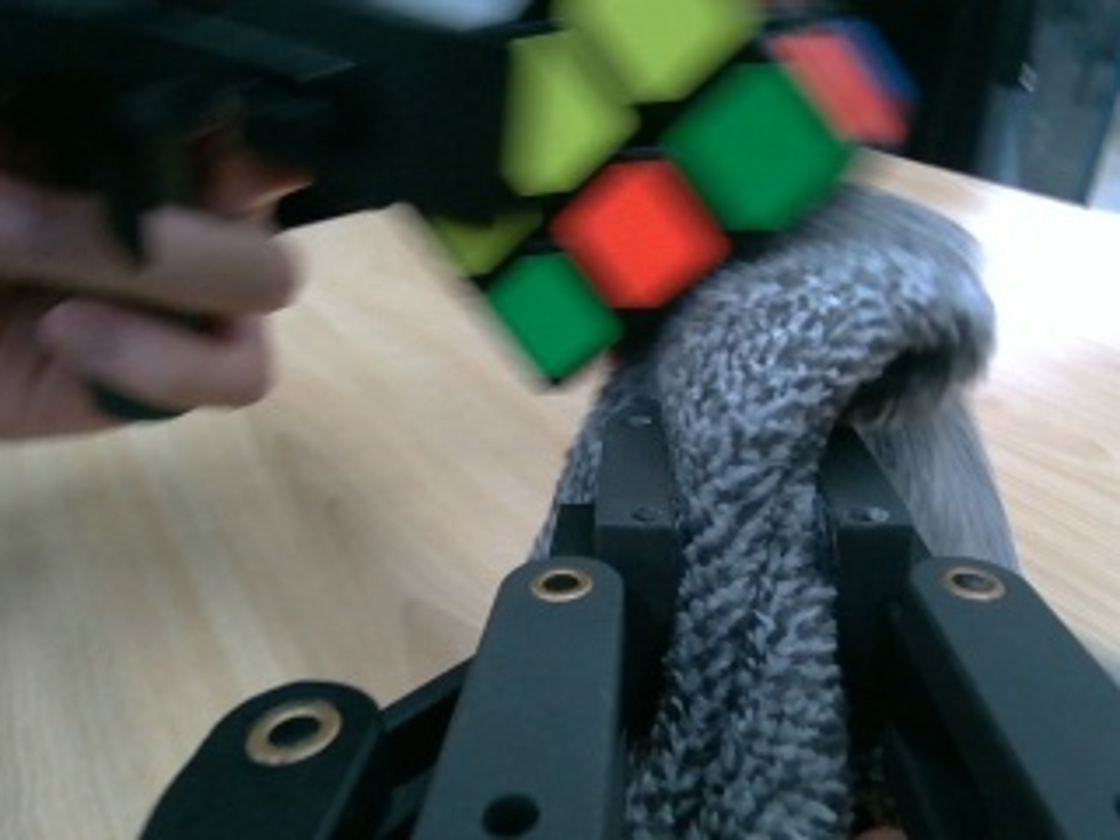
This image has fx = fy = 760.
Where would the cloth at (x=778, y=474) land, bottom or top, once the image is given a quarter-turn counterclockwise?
Top
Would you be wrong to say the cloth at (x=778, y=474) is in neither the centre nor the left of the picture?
No
